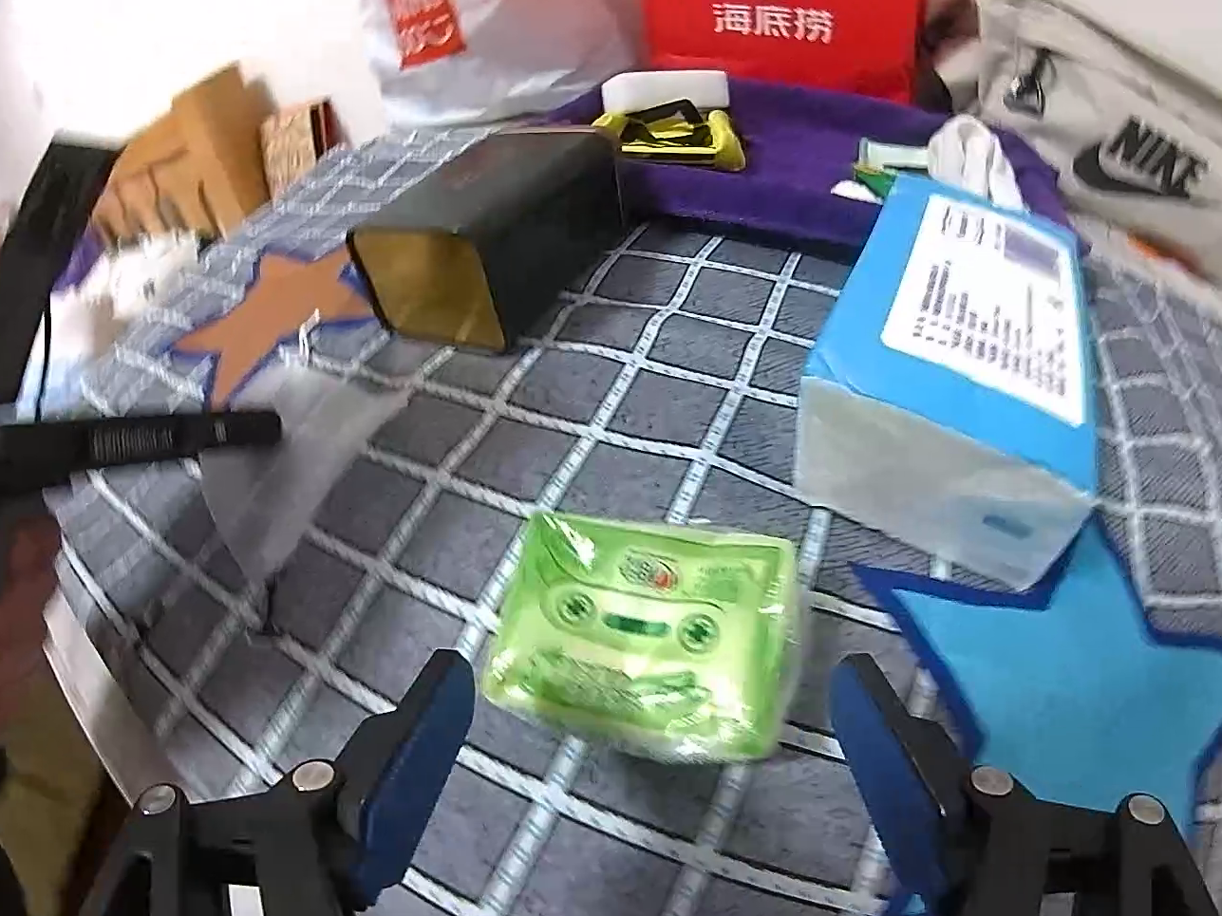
If the picture loses rows of pixels from its bottom, does the blue tissue pack outlast the green tissue packet at pixel (643, 639)?
Answer: yes
Moving a pointer leftward across the image, is the green tissue packet at pixel (643, 639) reached after the blue tissue pack?
Answer: yes
If some code reports x(the green tissue packet at pixel (643, 639)) < x(the blue tissue pack) for this photo, which way across the image, left or right, does its x-axis run?
Answer: right
